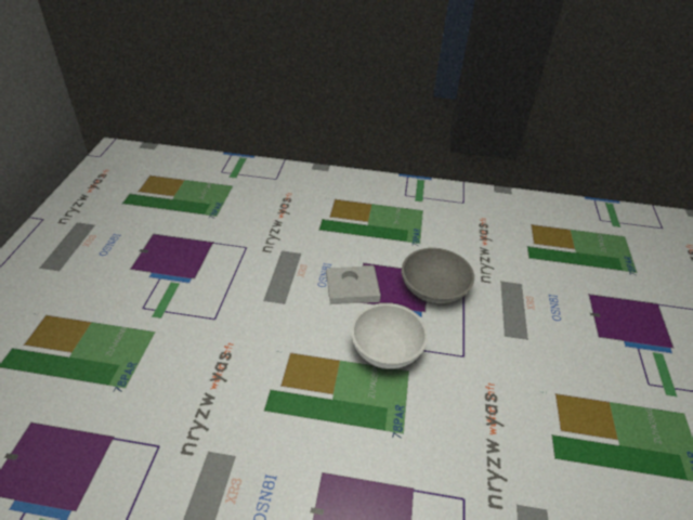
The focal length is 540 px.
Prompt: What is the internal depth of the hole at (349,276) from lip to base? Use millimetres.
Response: 11

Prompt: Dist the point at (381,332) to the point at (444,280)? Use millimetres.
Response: 122

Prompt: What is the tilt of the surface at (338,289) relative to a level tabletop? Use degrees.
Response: 0

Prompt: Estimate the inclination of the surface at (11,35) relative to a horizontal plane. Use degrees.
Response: 90

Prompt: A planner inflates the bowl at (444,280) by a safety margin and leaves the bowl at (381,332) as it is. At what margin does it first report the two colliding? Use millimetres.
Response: 32

